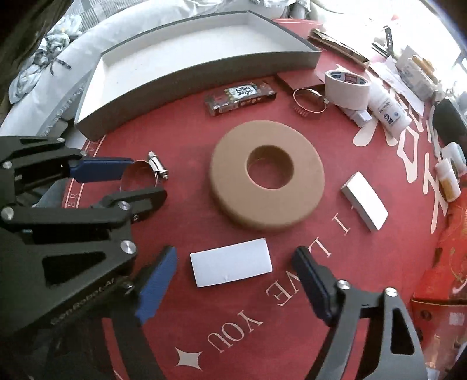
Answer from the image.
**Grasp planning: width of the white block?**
2.3 centimeters

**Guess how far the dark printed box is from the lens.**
14.6 centimeters

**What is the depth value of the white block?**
10.7 centimeters

